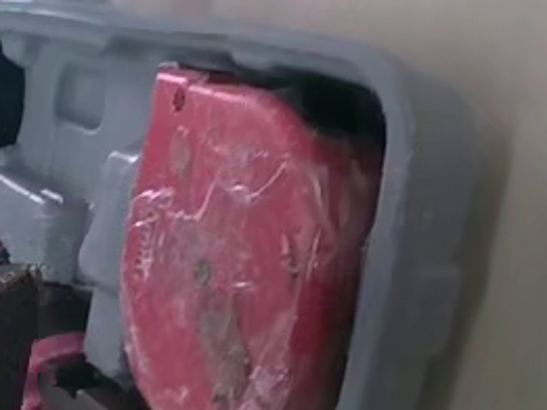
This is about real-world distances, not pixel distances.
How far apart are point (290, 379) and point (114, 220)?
7.1 centimetres

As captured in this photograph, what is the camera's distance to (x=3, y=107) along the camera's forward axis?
0.222 metres

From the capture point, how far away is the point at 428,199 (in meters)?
0.106

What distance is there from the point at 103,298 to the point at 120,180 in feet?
0.085

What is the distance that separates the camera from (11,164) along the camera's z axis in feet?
0.719

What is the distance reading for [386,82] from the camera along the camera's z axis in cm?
10.4

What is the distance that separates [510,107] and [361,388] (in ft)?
0.138

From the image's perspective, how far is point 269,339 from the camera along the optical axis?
118 mm

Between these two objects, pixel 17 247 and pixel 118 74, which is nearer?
pixel 118 74

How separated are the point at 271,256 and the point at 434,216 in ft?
0.080

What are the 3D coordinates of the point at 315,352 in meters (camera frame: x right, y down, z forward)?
(0.006, 0.020, 0.112)

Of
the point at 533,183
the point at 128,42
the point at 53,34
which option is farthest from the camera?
the point at 53,34

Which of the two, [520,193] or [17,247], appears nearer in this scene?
[520,193]

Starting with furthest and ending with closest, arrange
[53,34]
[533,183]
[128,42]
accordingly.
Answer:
[53,34], [128,42], [533,183]

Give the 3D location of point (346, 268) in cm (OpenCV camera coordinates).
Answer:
(1.0, 0.8, 11.0)

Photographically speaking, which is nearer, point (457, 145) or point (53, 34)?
point (457, 145)

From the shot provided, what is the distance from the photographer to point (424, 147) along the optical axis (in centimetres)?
10.4

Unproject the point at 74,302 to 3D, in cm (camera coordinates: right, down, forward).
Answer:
(-4.5, 2.2, 18.7)

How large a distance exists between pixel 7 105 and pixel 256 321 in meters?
0.130

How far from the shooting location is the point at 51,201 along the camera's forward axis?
0.623 feet

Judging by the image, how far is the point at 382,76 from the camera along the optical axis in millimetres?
105

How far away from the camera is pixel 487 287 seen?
113 mm

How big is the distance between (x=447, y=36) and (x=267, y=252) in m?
0.040
